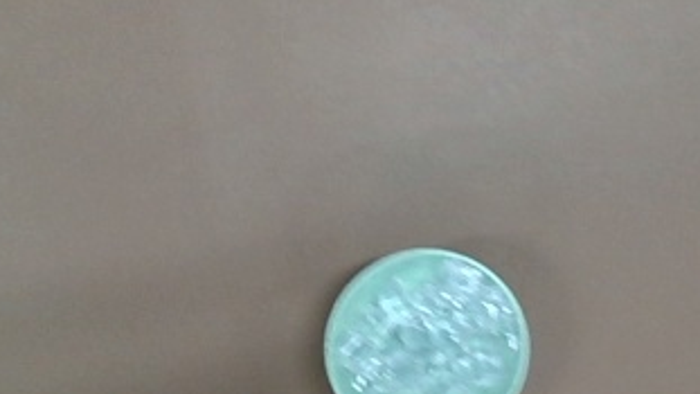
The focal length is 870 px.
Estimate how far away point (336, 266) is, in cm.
62.1
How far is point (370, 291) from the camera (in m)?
0.583
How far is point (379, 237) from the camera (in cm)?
62.2
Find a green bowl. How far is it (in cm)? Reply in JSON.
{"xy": [428, 345], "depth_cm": 58.7}
